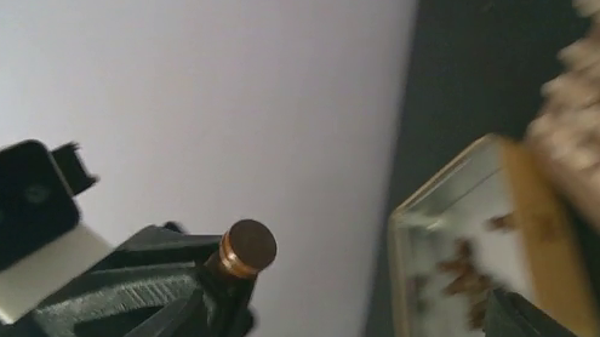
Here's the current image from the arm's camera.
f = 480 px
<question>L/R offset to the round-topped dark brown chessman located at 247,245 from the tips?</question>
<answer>1.1 inches to the left</answer>
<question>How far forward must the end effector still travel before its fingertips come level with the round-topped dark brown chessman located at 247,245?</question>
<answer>1.5 inches</answer>
